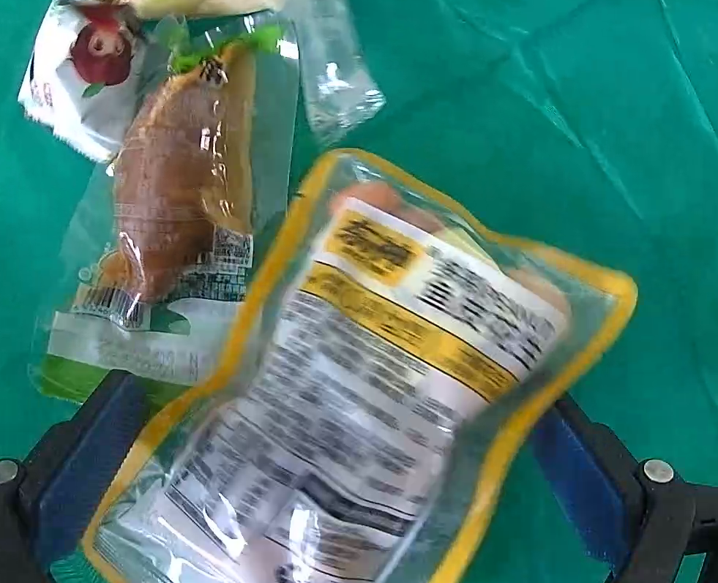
Locate a green cloth with one point. (579, 73)
Give a pixel on a yellow-edged snack pouch, and its distance along the optical axis in centimeters. (359, 424), 9.8 cm
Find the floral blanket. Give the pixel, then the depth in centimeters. not in frame
How far into the scene is point (4, 284), counting from the camera? roughly 11.6 cm
Point (420, 27): more than 10 cm from the lens or not? Yes or no? yes
